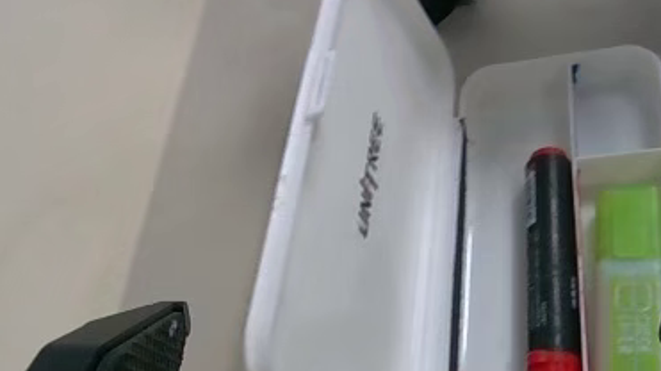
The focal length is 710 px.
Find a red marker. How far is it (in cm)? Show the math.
Position in the image: (553, 298)
Endpoints: (528, 302), (578, 301)
Size in the image = √((578 − 528)² + (302 − 301)²) = 50 px
Real size ≈ 1.7 cm
Depth = focal length × real size / size in the image = 710 × 1.7 / 50 = 24.1 cm
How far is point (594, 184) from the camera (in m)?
0.284
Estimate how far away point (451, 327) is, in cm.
26.7
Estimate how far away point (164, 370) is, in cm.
9.4
